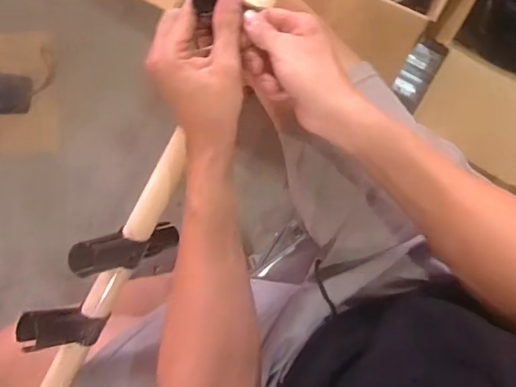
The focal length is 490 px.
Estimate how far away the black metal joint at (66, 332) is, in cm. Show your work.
Edge pixels: (14, 331), (105, 324)
Actual span ≈ 8.9 cm
Span in the image = √((105 − 14)² + (331 − 324)²) = 91 px
Distance from the camera = focal length × actual span / span in the image = 490 × 8.9 / 91 = 47.9 cm
